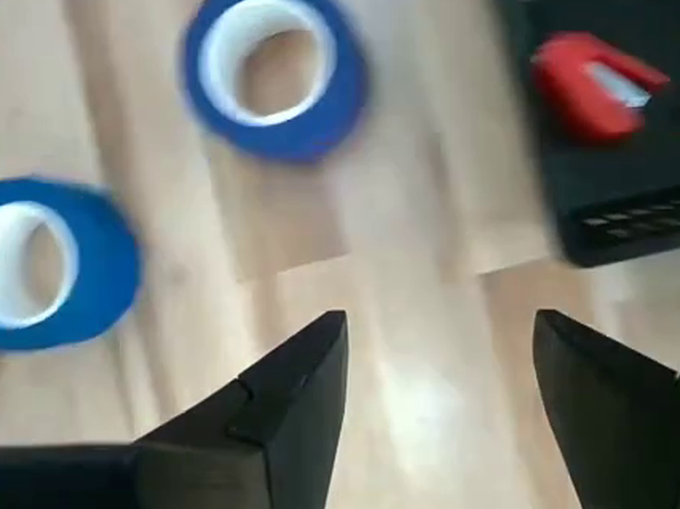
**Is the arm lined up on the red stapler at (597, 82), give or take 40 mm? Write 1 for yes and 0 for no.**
0

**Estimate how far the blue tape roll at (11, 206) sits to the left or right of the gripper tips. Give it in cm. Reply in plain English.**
To be in line with the blue tape roll at (11, 206), the fingertips should slide 14.5 cm to the left.

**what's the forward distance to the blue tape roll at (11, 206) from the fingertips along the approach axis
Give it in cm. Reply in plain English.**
The gripper's remaining advance to be level with the blue tape roll at (11, 206) is 7.5 cm.

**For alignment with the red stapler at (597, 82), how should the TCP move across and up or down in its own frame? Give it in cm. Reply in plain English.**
Aligning the claw with the red stapler at (597, 82) in the gripper's own frame takes 5.0 cm to the right and 4.6 cm up.

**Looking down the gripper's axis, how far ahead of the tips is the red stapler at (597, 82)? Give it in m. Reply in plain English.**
The axial distance from the jaws to the red stapler at (597, 82) is 0.071 m.

